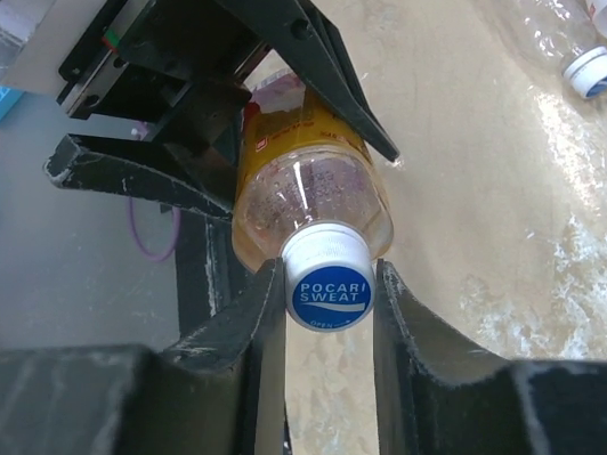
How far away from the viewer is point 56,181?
0.174 metres

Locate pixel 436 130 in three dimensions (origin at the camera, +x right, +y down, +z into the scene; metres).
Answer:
(0.115, -0.084, 0.380)

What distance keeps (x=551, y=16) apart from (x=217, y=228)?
1.166 ft

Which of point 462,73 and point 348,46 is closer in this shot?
point 462,73

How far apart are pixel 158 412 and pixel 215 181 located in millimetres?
185

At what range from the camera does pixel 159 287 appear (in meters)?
0.503

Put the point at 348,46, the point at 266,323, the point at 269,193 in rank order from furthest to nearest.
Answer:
the point at 348,46 → the point at 269,193 → the point at 266,323

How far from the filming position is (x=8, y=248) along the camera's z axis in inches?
26.71

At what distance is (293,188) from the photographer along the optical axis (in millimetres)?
162

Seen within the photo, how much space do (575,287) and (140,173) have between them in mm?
289

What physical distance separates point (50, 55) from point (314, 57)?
3.69 inches

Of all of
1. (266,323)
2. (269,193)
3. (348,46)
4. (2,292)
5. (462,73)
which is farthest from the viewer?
(2,292)

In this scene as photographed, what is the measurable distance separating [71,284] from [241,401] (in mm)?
595

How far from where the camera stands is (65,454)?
0.031 meters

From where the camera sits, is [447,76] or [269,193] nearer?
[269,193]

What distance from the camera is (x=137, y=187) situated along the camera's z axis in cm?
19.7

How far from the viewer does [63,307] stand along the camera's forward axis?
0.583 metres

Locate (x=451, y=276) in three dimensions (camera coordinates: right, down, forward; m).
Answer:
(0.117, 0.039, 0.349)

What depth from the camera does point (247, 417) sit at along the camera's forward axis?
0.066 m

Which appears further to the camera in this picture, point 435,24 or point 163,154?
point 435,24

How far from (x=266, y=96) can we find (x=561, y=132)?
0.237m

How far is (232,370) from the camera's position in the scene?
6.3 cm

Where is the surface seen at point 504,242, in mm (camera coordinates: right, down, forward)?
(154, 11, 333)
